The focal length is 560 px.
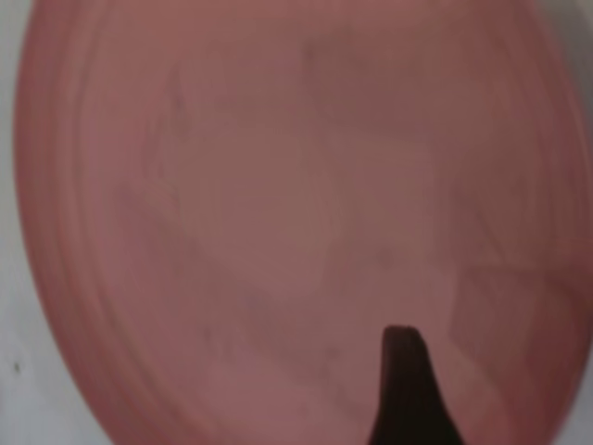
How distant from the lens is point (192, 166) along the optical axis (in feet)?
0.658

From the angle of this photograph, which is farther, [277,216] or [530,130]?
[277,216]

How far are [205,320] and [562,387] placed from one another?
12.2cm

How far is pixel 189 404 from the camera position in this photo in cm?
22.4

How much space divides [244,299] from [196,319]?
27 mm

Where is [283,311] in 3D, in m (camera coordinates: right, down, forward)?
(-0.003, 0.028, 0.189)

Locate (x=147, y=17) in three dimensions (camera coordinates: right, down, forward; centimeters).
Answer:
(-5.1, -7.5, 20.2)

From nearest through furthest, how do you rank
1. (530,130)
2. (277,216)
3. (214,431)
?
1. (530,130)
2. (277,216)
3. (214,431)

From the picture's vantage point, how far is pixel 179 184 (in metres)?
0.206

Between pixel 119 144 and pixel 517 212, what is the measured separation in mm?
149

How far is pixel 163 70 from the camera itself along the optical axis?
20.3cm

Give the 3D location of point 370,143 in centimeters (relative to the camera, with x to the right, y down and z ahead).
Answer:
(2.2, -2.4, 16.1)

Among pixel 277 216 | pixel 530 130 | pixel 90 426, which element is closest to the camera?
pixel 530 130

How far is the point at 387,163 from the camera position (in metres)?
0.159

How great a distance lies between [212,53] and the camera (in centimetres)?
18.8

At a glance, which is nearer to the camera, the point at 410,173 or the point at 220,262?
the point at 410,173

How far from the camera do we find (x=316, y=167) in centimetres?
17.3

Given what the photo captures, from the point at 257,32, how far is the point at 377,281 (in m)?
0.085

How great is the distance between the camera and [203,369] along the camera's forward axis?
216 mm

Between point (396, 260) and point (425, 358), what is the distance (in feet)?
0.187

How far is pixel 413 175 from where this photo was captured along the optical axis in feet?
0.509

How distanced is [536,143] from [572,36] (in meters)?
0.025

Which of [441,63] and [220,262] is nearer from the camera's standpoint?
[441,63]
